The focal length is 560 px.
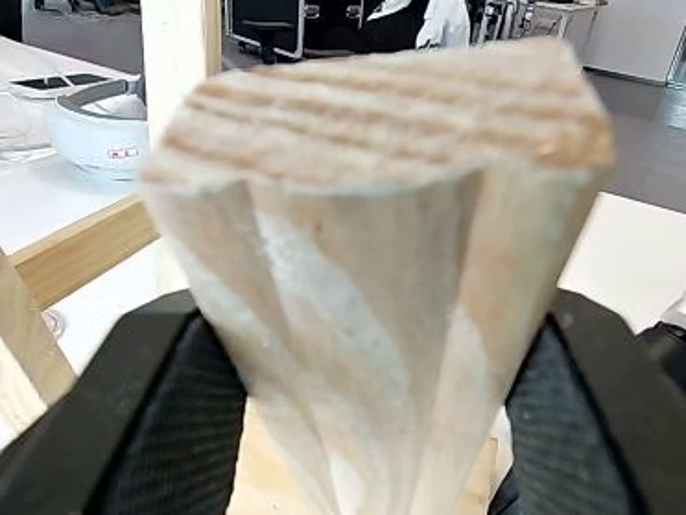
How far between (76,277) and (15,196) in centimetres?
43.2

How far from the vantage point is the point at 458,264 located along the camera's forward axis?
64 mm

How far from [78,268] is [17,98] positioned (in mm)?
764

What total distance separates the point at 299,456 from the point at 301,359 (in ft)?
0.110

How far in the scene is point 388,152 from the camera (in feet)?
0.200

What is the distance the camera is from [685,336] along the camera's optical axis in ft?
0.941

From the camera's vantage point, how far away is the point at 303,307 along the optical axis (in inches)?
2.73

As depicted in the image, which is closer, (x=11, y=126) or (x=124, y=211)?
(x=124, y=211)

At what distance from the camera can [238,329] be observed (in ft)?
0.248

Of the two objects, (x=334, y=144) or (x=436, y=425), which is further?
(x=436, y=425)

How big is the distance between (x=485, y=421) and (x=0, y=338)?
18.5 centimetres

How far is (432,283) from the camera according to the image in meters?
0.065

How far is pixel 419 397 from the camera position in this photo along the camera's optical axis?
0.080 metres

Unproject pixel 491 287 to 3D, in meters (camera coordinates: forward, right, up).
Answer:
(0.065, 0.018, -0.004)

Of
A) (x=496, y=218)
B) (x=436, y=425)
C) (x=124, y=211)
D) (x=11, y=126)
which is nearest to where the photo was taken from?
(x=496, y=218)

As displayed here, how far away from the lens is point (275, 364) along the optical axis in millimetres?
79

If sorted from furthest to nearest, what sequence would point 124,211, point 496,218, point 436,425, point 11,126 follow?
point 11,126 → point 124,211 → point 436,425 → point 496,218

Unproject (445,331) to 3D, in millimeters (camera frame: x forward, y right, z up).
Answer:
(71, 13, -9)

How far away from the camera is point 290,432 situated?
9.5 cm

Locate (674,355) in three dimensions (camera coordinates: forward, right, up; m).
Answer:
(0.282, 0.171, -0.050)

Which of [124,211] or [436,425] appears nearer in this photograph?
[436,425]

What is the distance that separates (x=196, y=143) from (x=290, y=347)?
0.096ft
